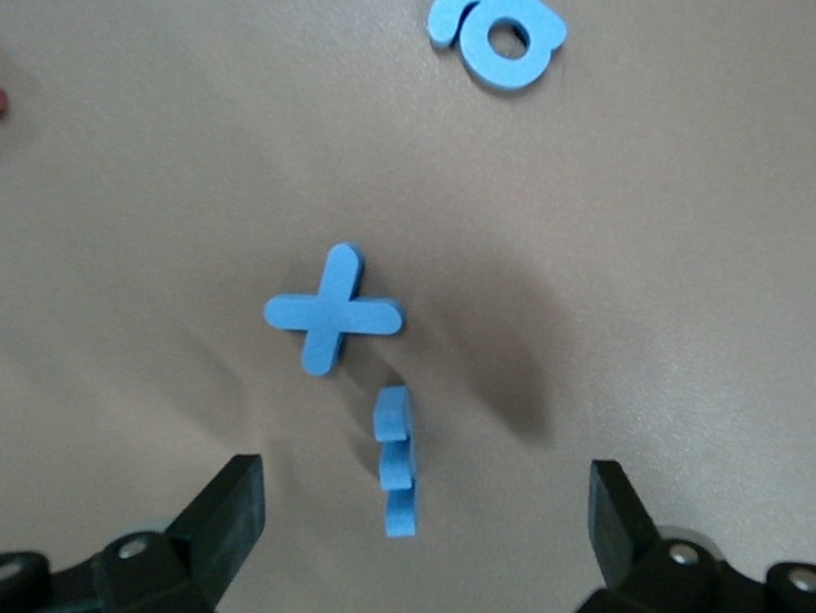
how far r the fingers from the blue cross-shaped letter at (332, 312)

6 centimetres

